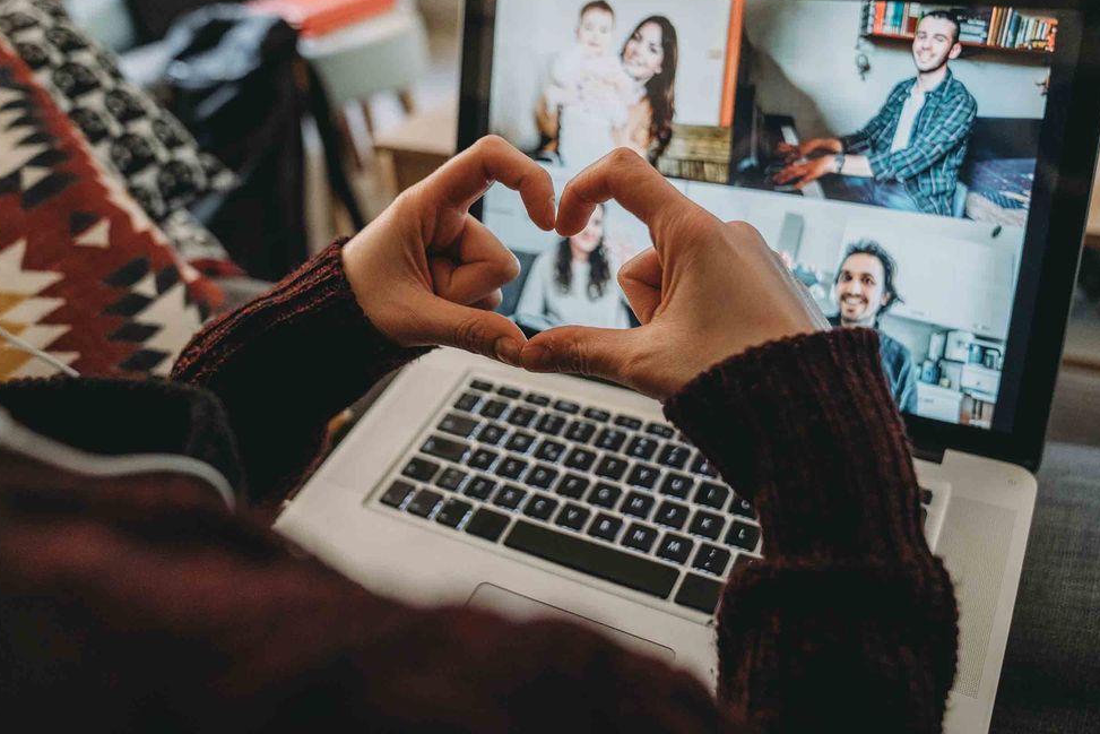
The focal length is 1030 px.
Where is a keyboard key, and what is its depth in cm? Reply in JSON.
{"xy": [594, 559], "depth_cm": 50.3}
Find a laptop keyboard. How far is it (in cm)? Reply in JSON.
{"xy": [578, 491], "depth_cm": 53.6}
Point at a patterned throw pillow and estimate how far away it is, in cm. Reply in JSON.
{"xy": [120, 121], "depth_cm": 89.5}
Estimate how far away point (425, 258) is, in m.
0.49
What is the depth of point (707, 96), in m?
0.54
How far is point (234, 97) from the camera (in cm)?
125.9
